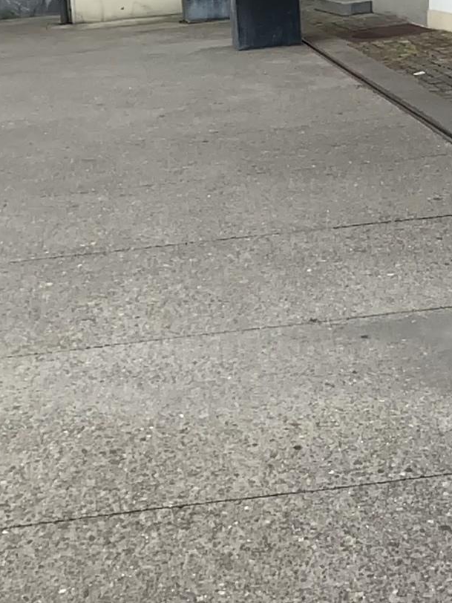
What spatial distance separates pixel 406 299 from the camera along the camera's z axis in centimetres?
410

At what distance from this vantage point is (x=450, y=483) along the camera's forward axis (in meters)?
2.88

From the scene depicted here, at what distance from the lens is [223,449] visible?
3163 millimetres

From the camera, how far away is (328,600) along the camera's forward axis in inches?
97.3

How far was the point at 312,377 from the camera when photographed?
3.57m

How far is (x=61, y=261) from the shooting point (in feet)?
16.1

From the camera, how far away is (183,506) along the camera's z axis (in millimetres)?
2889
